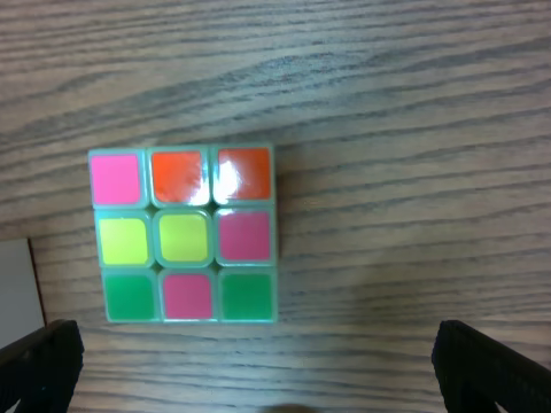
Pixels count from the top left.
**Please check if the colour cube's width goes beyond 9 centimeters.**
no

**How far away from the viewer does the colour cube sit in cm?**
roughly 10.9 centimeters

